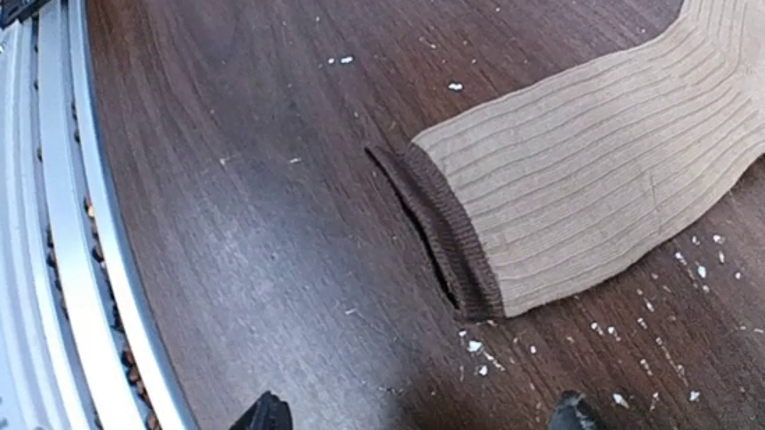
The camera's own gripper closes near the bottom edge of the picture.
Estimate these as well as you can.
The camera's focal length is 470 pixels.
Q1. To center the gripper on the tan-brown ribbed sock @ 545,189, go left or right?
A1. right

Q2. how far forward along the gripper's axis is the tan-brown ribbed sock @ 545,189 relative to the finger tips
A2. 8.6 cm

